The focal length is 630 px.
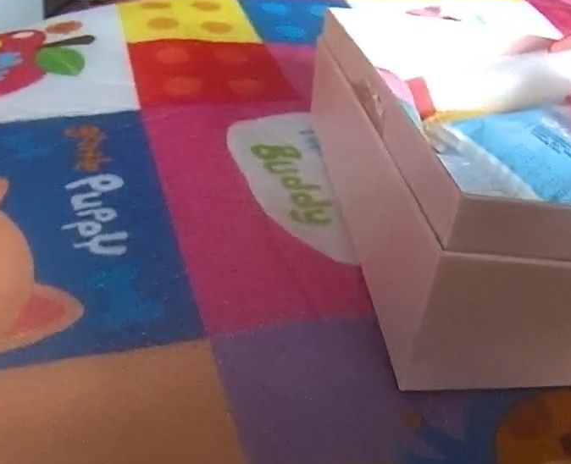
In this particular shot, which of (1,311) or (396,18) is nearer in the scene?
(1,311)

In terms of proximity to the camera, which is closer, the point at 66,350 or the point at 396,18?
the point at 66,350

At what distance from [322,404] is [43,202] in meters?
0.155

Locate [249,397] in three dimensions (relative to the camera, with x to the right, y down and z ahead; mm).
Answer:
(-11, 48, 182)

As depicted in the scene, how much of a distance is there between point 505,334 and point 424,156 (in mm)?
56

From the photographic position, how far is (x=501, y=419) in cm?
18.1

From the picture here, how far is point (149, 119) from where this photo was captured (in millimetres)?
335

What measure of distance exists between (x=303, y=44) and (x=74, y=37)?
0.538 ft

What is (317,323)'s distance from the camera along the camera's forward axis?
8.29 inches

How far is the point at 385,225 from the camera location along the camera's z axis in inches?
8.05

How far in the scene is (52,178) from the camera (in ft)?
0.917

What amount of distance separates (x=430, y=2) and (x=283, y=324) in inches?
17.69

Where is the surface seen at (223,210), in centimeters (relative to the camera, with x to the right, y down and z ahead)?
(-2.6, -0.9, 26.6)

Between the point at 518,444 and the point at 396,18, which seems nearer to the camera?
the point at 518,444

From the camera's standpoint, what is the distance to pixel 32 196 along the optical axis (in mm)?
266

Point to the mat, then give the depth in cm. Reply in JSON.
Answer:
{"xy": [113, 316], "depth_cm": 20.6}

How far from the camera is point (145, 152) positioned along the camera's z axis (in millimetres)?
303

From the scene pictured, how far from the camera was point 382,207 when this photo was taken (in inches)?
8.21
